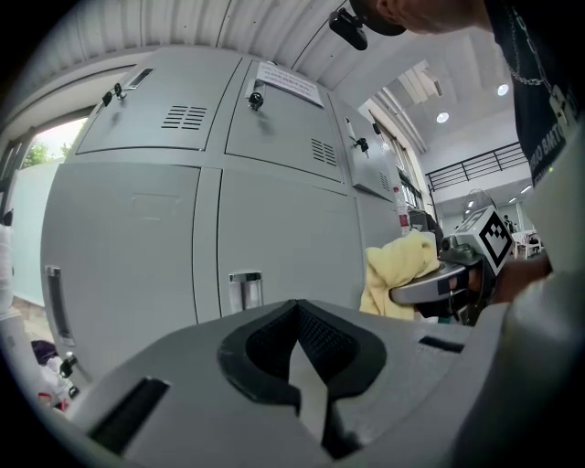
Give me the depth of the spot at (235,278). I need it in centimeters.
roughly 16.9 centimeters
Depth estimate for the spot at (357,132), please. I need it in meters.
roughly 0.407 meters
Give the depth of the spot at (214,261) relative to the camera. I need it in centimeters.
roughly 16.0 centimeters
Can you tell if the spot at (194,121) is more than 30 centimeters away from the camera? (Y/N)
N
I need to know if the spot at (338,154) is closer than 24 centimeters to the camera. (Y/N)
N
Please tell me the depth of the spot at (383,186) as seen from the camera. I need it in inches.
roughly 16.4 inches
